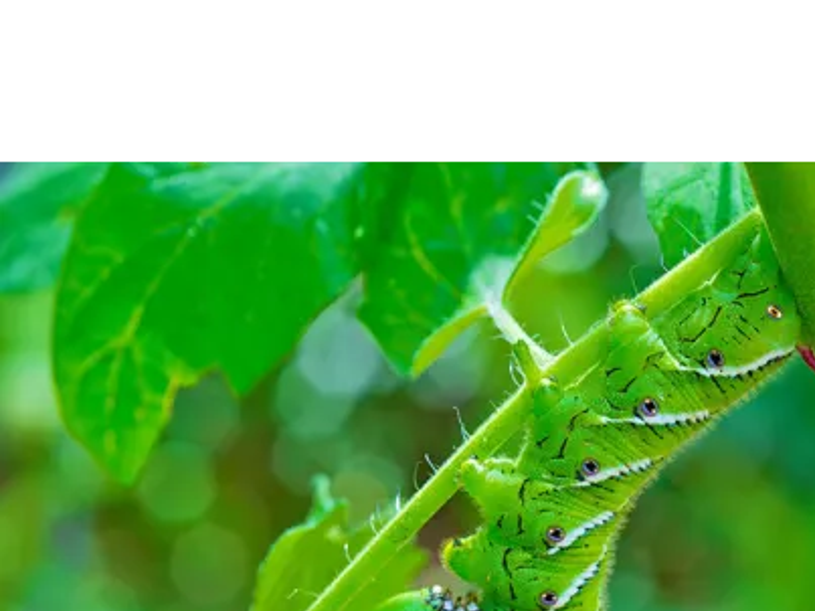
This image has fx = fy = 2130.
the green leaf seen at 195,286 distance from viewpoint (metres) = 0.264
the thin stem seen at 482,446 distance from viewpoint (metres) = 0.205
pixel 227,154 distance from viewpoint (metres) = 0.264
